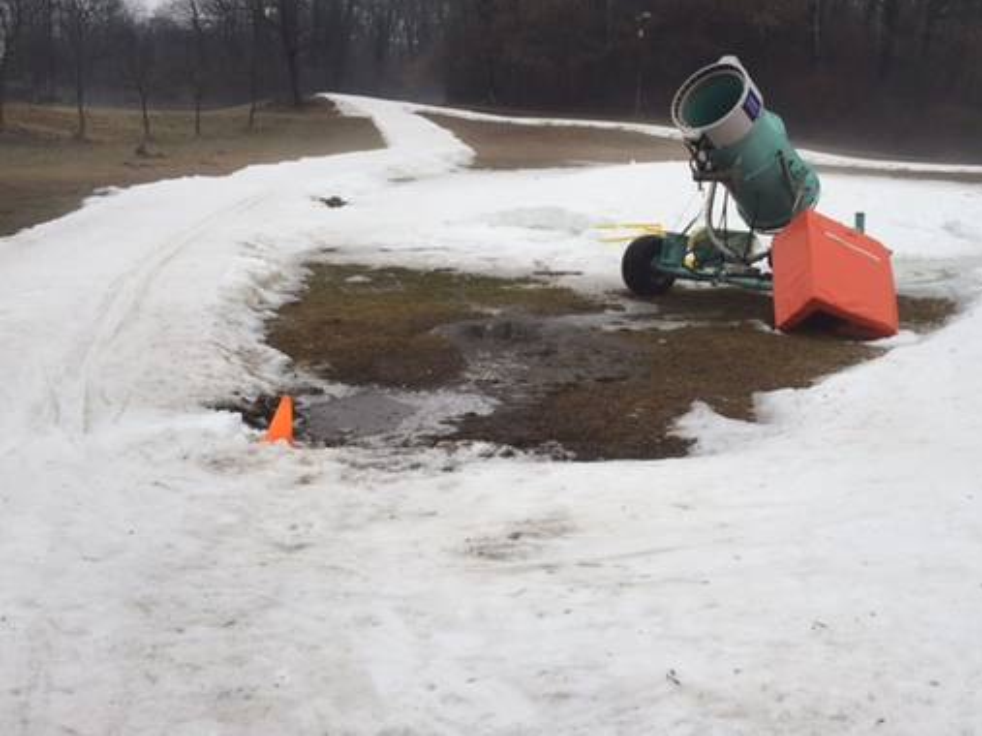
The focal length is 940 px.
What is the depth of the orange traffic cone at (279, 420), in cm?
603.5
